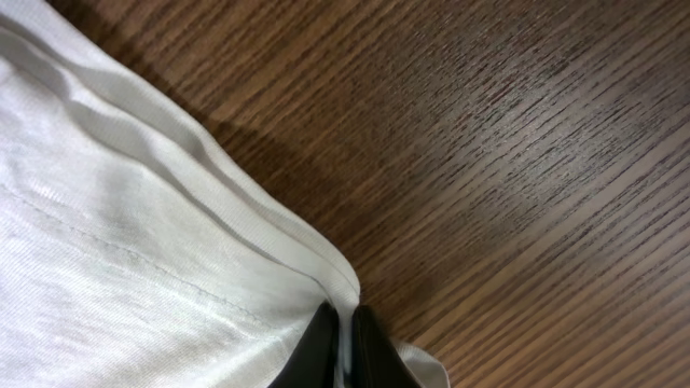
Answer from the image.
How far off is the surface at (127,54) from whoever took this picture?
69 mm
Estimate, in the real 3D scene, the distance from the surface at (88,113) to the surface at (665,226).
157 mm
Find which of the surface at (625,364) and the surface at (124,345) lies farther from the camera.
the surface at (625,364)
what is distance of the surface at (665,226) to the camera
106 mm
